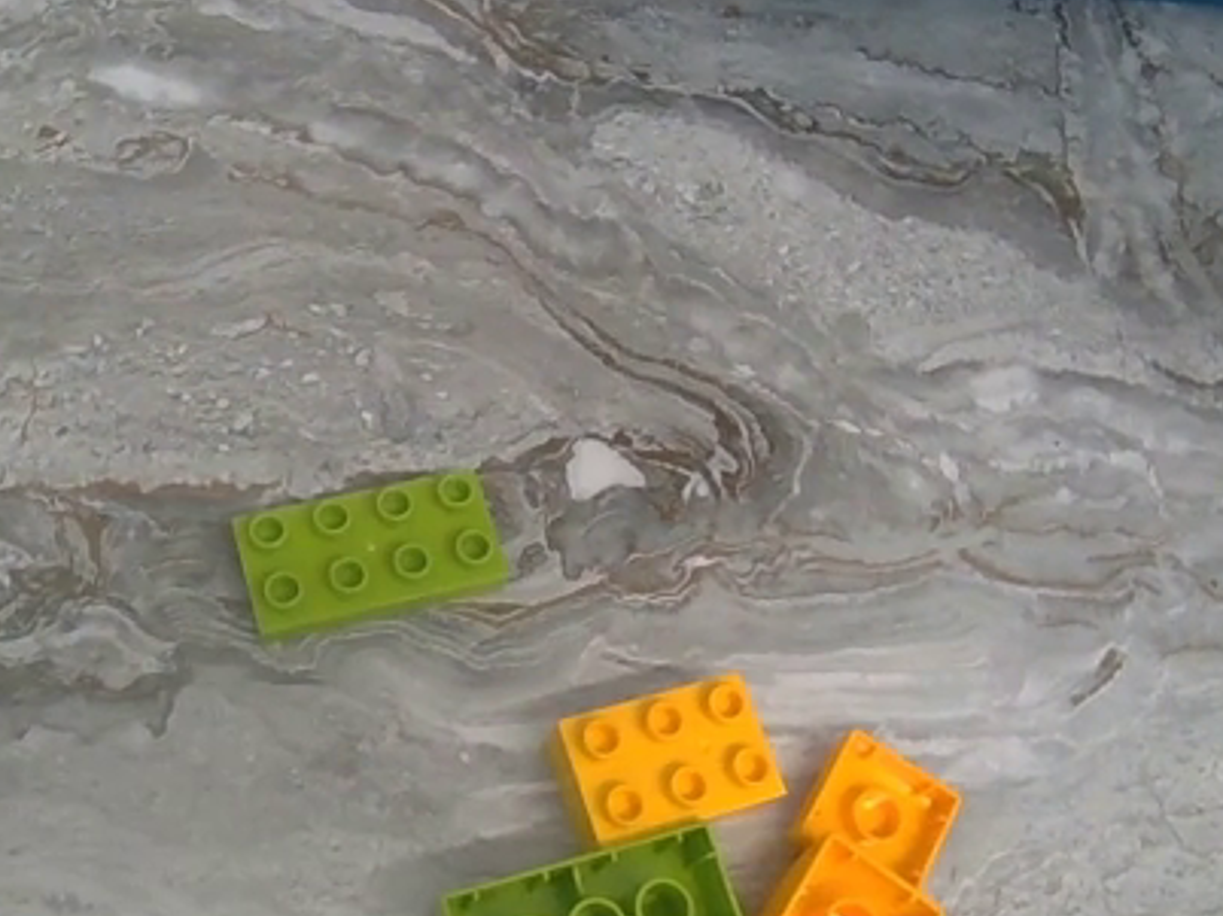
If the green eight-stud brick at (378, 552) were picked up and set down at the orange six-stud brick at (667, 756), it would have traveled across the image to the right.
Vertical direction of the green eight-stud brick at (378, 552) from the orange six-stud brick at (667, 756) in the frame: up
